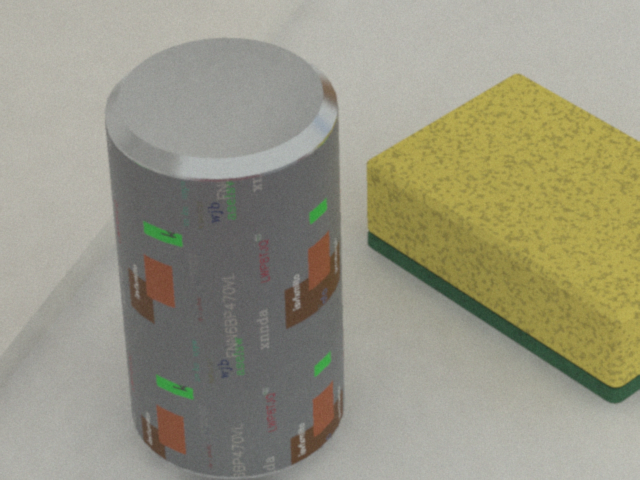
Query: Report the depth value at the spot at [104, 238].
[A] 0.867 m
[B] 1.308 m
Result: [A] 0.867 m
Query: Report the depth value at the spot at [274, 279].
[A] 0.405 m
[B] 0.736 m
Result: [B] 0.736 m
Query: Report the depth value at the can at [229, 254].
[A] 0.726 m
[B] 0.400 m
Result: [A] 0.726 m
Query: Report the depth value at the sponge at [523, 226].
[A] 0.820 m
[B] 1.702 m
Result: [A] 0.820 m
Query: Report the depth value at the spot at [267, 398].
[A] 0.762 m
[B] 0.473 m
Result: [A] 0.762 m
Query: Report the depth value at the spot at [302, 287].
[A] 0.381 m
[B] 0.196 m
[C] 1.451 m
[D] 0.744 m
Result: [D] 0.744 m
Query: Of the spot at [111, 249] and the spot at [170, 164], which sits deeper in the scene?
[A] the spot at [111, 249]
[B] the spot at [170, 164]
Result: [A] the spot at [111, 249]
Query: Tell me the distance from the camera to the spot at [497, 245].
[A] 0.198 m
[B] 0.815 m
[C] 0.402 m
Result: [B] 0.815 m
